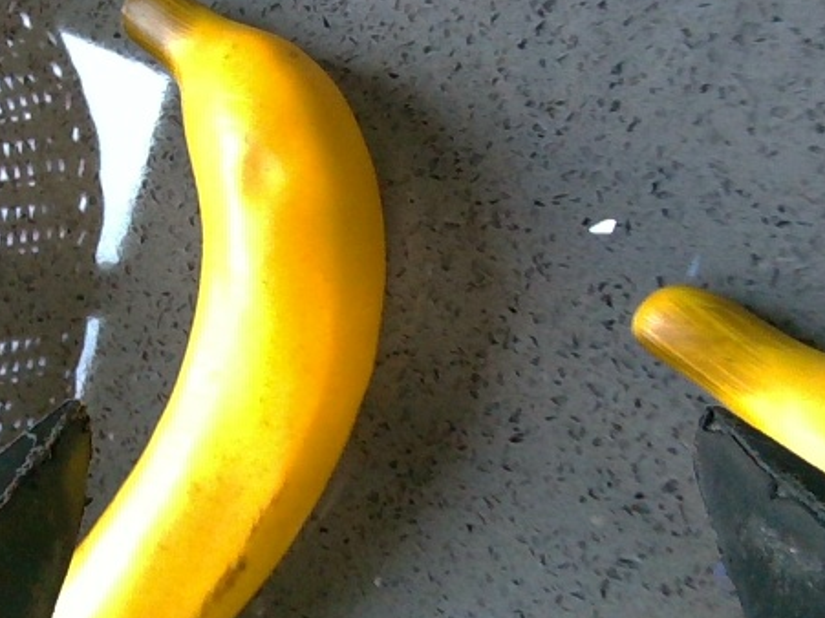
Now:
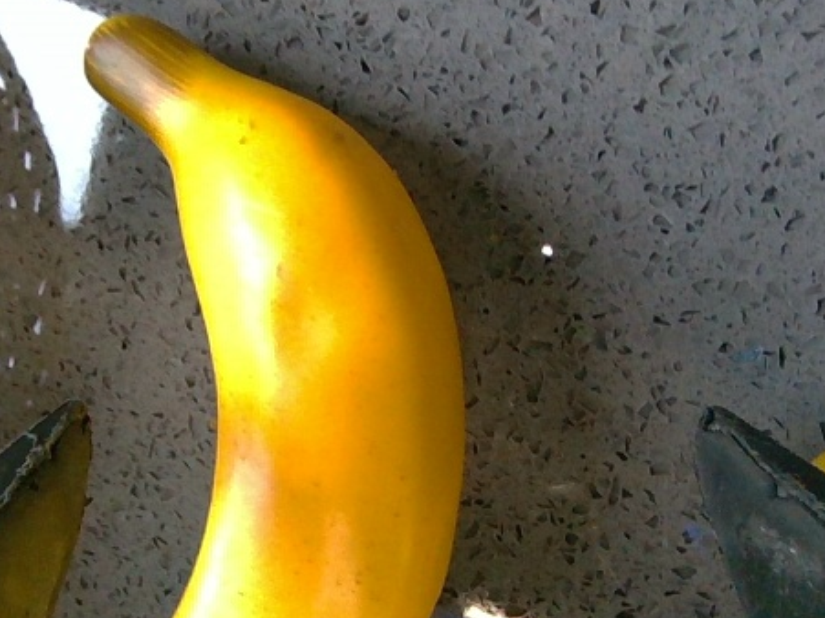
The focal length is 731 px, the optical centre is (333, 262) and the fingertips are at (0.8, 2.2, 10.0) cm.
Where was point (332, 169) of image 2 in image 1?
[285, 72]
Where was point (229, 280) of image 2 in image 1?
[212, 153]
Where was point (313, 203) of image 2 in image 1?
[271, 93]
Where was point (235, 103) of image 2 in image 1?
[224, 34]
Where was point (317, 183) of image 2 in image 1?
[274, 80]
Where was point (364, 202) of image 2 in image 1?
[307, 94]
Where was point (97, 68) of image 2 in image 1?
[130, 17]
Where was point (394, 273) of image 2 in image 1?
[326, 146]
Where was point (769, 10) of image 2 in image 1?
out of view
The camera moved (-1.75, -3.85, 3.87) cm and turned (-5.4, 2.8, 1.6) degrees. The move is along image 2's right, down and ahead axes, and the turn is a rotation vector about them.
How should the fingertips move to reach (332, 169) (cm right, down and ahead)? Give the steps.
Same point in image 1: (285, 72)
Lens distortion: small
Without the rotation = (285, 72) rotated by (5.4, -2.8, -1.6) degrees = (241, -3)
Parallax in y = -3 - 169 = -172 px
Pixels from centre = -3 - 262 = -265 px
Depth = (focal length · move down - pixels from centre · move ahead) / parallax = (731 · (-3.85) - (-265) · 3.87) / (-172) = (-2814.35 - (-1025.55)) / (-172) = -1788.8 / (-172) = 10.4 cm
Right of the camera = (x - centre x) · depth / focal length = (332 - 333) · 10.4 / 731 = 0.0 cm
Down from the camera = (y - centre y) · depth / focal length = (169 - 262) · 10.4 / 731 = -1.3 cm
From the fingertips = (right, down, depth) - fingertips = (0.0, -1.3, 10.4) - (0.8, 2.2, 10.0) = (-0.8, -3.5, 0.4) cm
Between the fingers? no
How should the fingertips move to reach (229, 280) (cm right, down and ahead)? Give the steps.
Same point in image 1: (212, 153)
Lens distortion: small
Without the rotation = (212, 153) rotated by (5.4, -2.8, -1.6) degrees = (168, 84)
Parallax in y = 84 - 280 = -196 px
Pixels from centre = 84 - 262 = -178 px
Depth = (focal length · move down - pixels from centre · move ahead) / parallax = (731 · (-3.85) - (-178) · 3.87) / (-196) = (-2814.35 - (-688.86)) / (-196) = -2125.49 / (-196) = 10.8 cm
Right of the camera = (x - centre x) · depth / focal length = (229 - 333) · 10.8 / 731 = -1.5 cm
Down from the camera = (y - centre y) · depth / focal length = (280 - 262) · 10.8 / 731 = 0.3 cm
From the fingertips = (right, down, depth) - fingertips = (-1.5, 0.3, 10.8) - (0.8, 2.2, 10.0) = (-2.3, -1.9, 0.8) cm
Between the fingers? no
